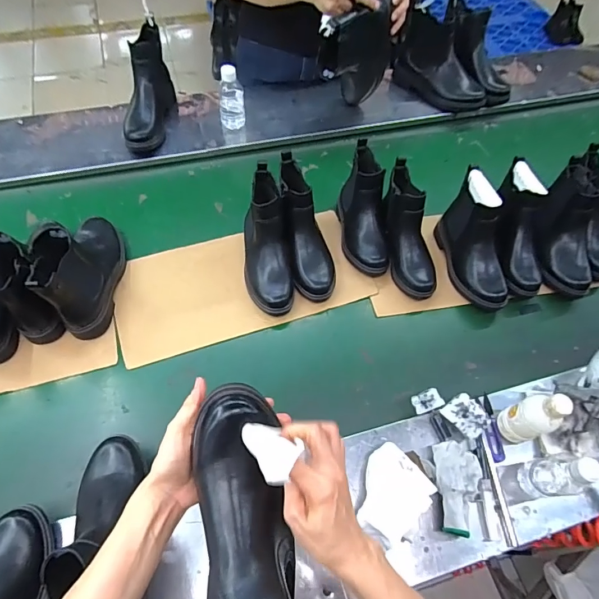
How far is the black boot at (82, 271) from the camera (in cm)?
74.0
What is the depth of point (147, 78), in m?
0.89
